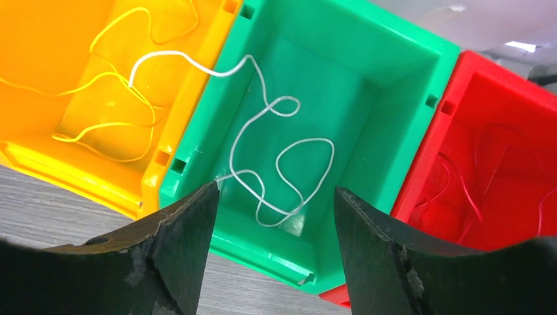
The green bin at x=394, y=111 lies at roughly 185 mm from the camera.
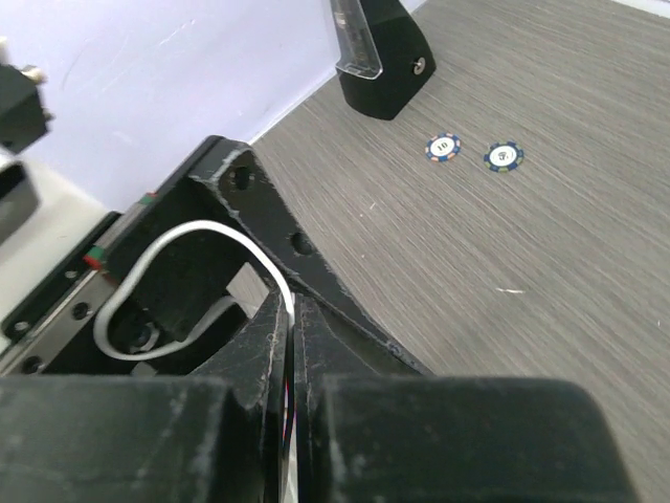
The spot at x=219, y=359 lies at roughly 88 mm from the camera.
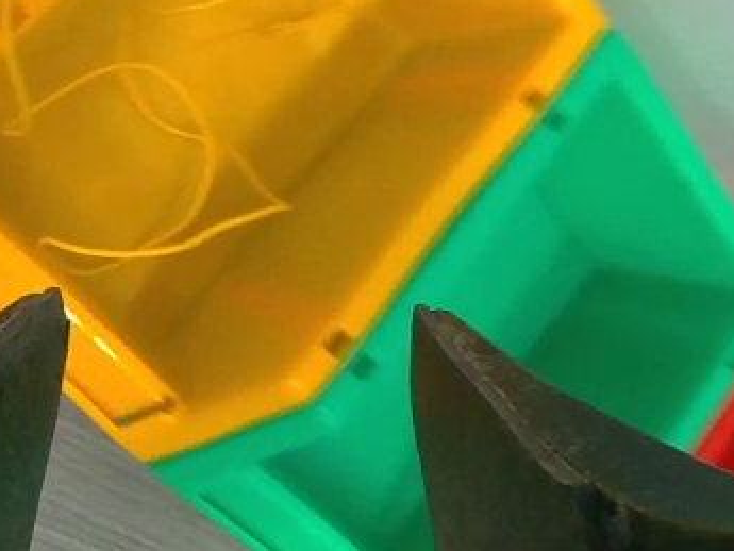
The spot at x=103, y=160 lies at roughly 273 mm from the camera.
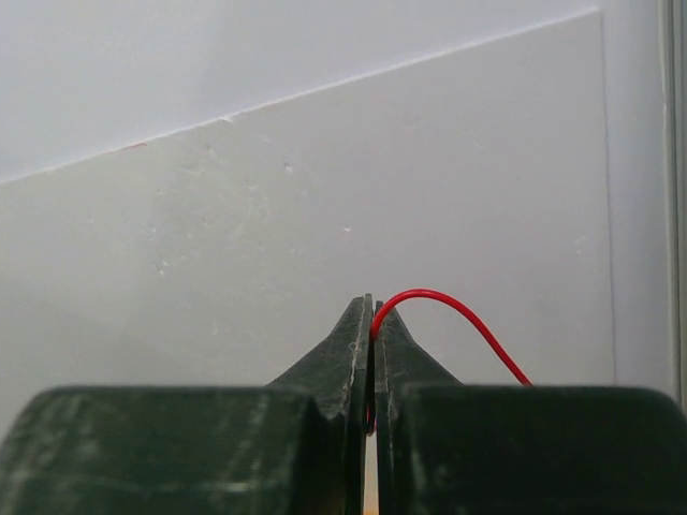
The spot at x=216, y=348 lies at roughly 511 mm from the camera.
